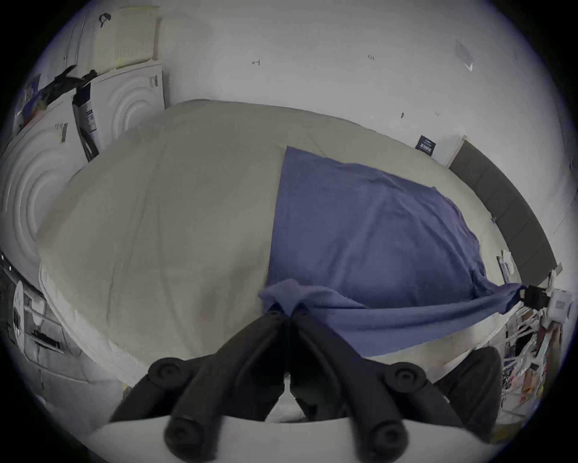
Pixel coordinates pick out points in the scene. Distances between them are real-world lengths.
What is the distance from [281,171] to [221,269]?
228 millimetres

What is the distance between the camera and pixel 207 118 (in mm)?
527

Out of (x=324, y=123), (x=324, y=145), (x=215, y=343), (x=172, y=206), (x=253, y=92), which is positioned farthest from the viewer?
(x=253, y=92)

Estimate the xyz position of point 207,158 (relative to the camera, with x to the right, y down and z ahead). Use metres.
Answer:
(-0.182, -0.165, 0.332)

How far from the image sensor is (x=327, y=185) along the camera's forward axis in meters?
0.330

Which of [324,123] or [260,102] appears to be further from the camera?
[260,102]

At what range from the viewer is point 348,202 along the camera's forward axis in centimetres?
31.0

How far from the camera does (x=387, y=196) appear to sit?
0.355 m

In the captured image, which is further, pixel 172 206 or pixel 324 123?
pixel 324 123

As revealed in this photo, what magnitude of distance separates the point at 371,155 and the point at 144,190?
0.666 metres

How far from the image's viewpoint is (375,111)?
0.816 meters

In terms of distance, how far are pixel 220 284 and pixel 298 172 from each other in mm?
262

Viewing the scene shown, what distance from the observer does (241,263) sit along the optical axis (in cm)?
20.5

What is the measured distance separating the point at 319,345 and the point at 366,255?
0.211 metres

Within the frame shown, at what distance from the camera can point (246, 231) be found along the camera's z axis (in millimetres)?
234

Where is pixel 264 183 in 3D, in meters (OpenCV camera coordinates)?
(-0.046, -0.089, 0.304)

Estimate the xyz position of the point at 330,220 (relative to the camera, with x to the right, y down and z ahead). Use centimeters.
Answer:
(6.7, -2.0, 27.5)

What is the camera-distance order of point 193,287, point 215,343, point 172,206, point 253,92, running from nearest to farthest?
point 215,343 → point 193,287 → point 172,206 → point 253,92

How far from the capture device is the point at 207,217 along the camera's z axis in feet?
0.777

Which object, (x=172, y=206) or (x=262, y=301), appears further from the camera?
(x=172, y=206)

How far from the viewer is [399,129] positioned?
872 millimetres

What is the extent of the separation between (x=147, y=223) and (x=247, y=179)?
19.4 cm

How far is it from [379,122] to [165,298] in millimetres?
1299
